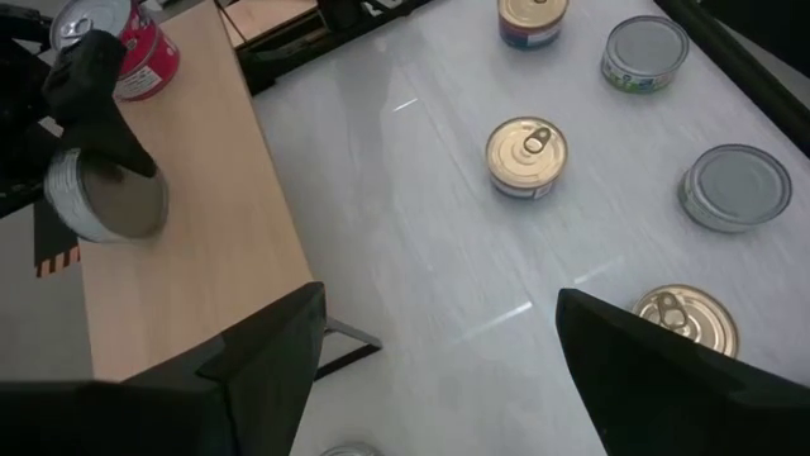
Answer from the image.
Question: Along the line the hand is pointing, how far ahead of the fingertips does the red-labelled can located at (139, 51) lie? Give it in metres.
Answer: 0.325

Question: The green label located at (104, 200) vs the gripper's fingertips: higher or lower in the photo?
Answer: higher

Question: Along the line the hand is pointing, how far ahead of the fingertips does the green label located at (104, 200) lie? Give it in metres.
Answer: 0.197

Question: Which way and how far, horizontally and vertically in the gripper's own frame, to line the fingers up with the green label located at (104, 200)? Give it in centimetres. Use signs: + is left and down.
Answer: (23.8, 3.0)

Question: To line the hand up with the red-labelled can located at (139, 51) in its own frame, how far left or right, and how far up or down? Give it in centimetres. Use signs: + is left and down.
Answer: (26.5, -8.0)

